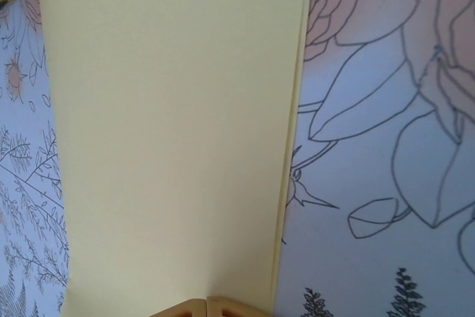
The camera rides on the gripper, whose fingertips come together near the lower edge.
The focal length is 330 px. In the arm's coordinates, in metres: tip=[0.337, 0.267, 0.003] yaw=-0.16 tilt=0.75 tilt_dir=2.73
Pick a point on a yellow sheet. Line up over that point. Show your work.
Yellow sheet: pixel (173, 84)
Spot straight below the gripper: (210, 313)
Error right in the picture ~ -0.011 m
Error up in the picture ~ 0.063 m
Picture right, in the arm's axes = (cos(yaw), sin(yaw)) = (cos(-0.16), sin(-0.16)) = (0.987, -0.159)
Picture up, in the arm's axes = (-sin(yaw), cos(yaw)) = (0.159, 0.987)
Move = error right * picture right + error up * picture up = -0.011 * (0.987, -0.159) + 0.063 * (0.159, 0.987) = (-0.001, 0.064) m
New position = tip + move = (0.337, 0.267) + (-0.001, 0.064) = (0.336, 0.331) m
Distance to move = sqrt((-0.001)**2 + 0.064**2) = 0.064 m
Lined up to begin with (within 0.02 m)? 0.064 >= 0.02, so no
